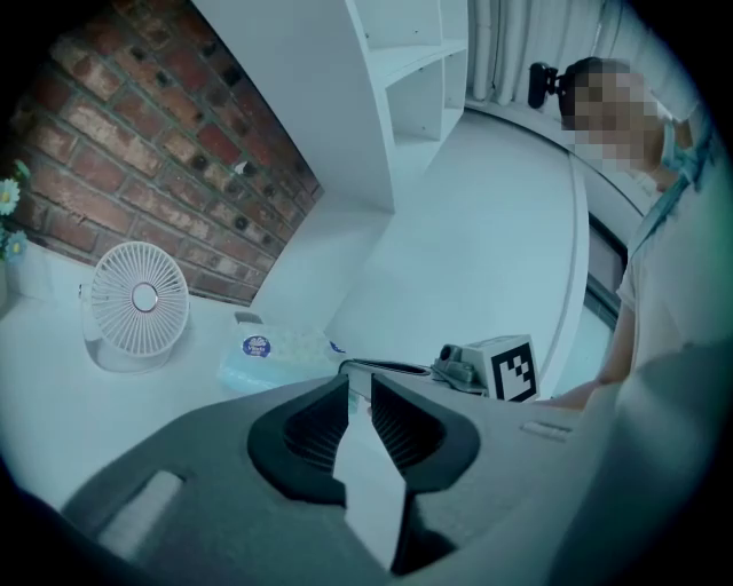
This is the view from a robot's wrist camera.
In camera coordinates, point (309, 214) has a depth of 48.5 centimetres.
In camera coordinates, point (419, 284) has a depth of 66.5 centimetres.
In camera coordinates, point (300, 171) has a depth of 44.5 centimetres.
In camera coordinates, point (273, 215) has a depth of 45.4 centimetres.
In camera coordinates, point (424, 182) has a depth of 78.7 centimetres.
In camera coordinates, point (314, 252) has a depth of 44.7 centimetres.
